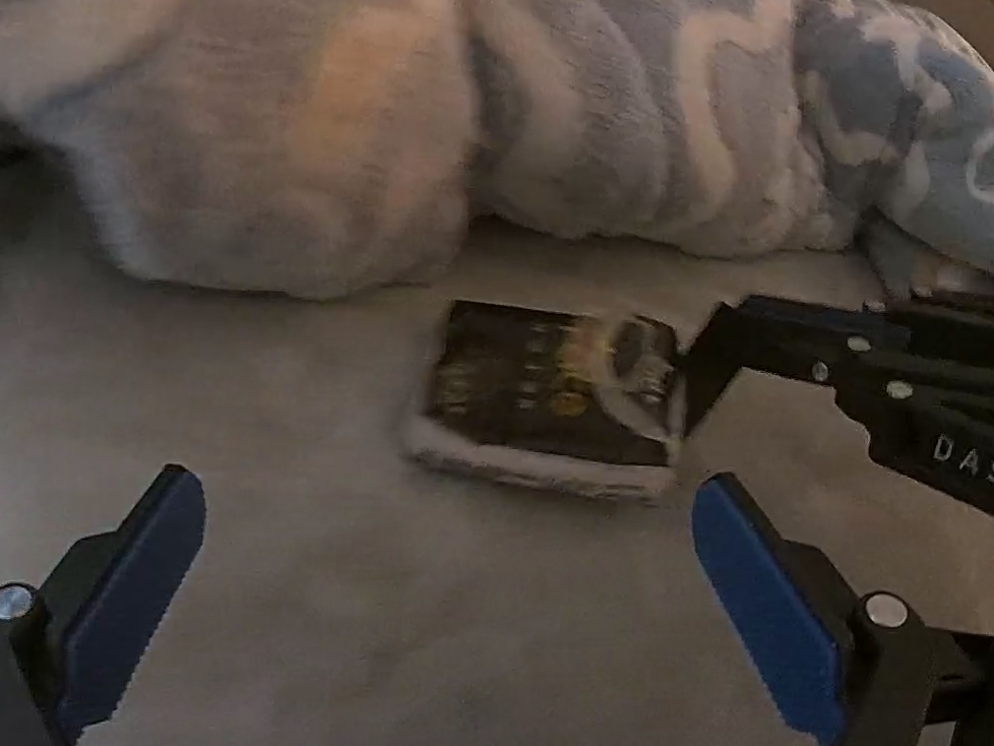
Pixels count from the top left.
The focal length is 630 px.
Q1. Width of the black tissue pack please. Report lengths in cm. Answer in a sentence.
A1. A grasp on the black tissue pack requires a jaw opening of about 7.1 centimeters.

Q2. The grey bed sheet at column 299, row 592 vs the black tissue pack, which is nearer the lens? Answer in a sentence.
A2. When the grey bed sheet and the black tissue pack are compared by distance to the camera, the closer is the grey bed sheet.

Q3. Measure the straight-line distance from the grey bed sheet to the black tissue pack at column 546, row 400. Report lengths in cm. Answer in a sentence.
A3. As the crow flies, the grey bed sheet to the black tissue pack is 7.9 centimeters.

